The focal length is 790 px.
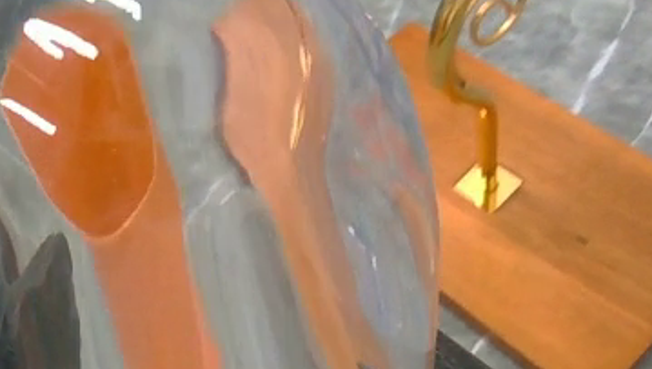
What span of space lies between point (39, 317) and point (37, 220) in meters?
0.012

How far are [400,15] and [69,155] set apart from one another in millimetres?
444

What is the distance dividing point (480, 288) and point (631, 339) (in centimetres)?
6.8

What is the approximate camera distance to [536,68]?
0.471m

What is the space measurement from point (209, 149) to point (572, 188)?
0.349m

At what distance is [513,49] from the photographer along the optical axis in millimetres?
481

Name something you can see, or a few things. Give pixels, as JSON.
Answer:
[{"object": "clear wine glass", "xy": [182, 217]}]

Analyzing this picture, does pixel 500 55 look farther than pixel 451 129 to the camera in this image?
Yes

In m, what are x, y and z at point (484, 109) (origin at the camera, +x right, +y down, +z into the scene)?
(0.068, -0.032, 0.355)

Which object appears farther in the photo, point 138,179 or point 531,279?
point 531,279

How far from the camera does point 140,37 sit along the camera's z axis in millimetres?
82

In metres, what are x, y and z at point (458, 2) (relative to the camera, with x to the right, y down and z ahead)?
(0.045, -0.063, 0.284)

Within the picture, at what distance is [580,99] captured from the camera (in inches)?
17.93

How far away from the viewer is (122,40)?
0.083 metres

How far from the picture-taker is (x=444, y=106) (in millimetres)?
443

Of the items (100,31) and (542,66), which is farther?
(542,66)

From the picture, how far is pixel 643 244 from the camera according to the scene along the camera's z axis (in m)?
0.384

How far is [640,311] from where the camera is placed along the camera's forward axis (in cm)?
36.7
